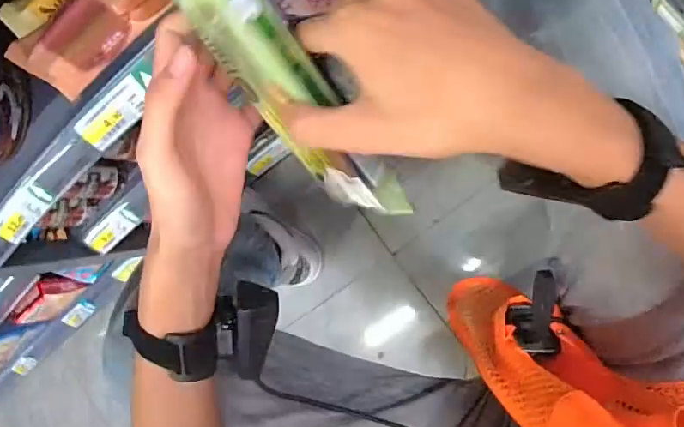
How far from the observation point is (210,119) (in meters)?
0.320

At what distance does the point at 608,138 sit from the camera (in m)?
0.220

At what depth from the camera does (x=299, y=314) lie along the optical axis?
0.867m

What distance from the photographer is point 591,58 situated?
279 mm

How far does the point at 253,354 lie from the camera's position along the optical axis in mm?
360

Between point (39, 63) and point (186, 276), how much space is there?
0.194 m

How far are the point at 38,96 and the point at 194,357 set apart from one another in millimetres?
265

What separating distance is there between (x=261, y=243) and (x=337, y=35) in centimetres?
49.7

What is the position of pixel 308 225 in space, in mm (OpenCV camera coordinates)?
(-57, 20, 881)

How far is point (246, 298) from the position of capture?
0.347 metres

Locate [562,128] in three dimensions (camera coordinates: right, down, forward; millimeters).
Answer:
(99, -37, 221)

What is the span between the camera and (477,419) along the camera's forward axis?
0.481 m

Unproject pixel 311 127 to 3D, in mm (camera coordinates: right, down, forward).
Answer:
(-15, -41, 258)

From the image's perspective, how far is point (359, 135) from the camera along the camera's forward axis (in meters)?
0.247

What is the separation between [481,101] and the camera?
0.731 feet

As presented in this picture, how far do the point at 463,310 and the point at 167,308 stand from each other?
1.156 feet
